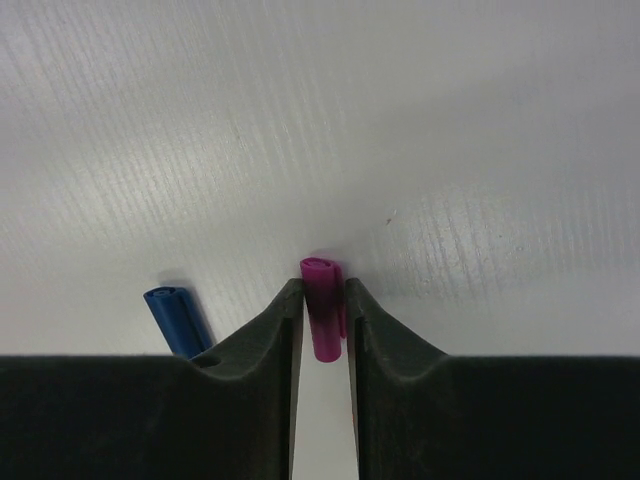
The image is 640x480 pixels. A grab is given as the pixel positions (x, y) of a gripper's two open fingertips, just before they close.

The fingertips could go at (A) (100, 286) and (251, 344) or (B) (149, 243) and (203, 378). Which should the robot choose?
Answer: B

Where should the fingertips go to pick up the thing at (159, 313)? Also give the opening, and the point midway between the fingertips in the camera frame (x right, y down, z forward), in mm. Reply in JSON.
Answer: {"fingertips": [[134, 314], [218, 308]], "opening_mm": 35, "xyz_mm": [-60, 26, 155]}

